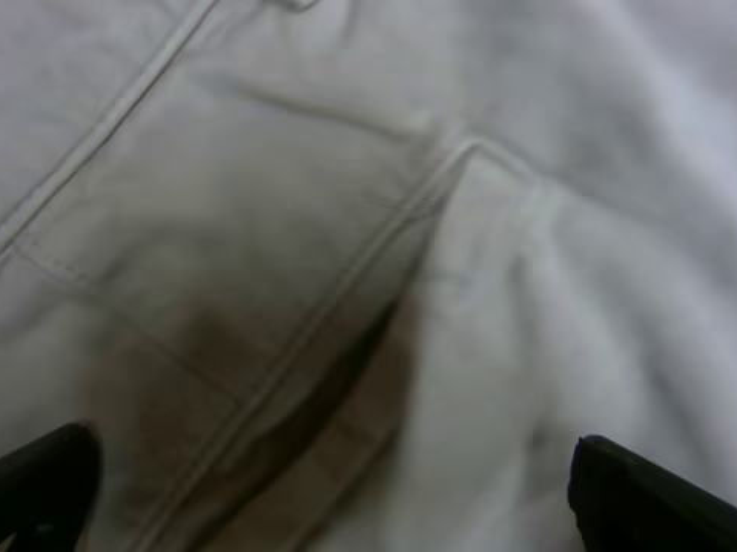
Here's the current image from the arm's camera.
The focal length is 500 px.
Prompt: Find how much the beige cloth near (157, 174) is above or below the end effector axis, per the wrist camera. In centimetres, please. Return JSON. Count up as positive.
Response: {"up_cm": 4.4}

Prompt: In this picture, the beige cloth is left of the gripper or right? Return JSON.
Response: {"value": "left"}

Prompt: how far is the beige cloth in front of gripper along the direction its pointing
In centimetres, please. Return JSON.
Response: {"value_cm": 3.8}

